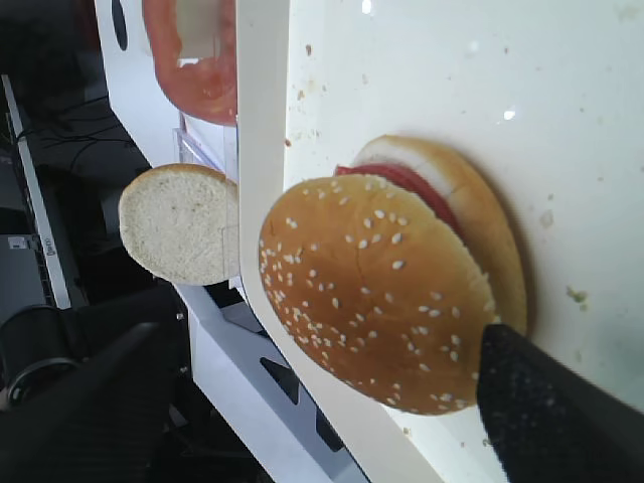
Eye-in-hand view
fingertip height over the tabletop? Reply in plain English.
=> To bring its tips level with the tabletop, the hand must descend 7.0 centimeters.
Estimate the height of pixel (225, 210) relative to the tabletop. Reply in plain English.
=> Pixel (225, 210) is 2.4 centimeters above the tabletop.
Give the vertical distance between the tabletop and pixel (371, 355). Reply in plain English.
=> Measured up from the tabletop, pixel (371, 355) is at 4.8 centimeters.
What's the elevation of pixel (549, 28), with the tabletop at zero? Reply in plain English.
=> Measured up from the tabletop, pixel (549, 28) is at 0.0 centimeters.
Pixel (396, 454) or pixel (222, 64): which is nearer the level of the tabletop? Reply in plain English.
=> The one that's lower is pixel (396, 454).
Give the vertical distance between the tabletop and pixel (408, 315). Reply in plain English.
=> Relative to the tabletop, the height of pixel (408, 315) is 4.5 centimeters.
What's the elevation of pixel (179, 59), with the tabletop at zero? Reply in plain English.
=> Relative to the tabletop, the height of pixel (179, 59) is 4.2 centimeters.
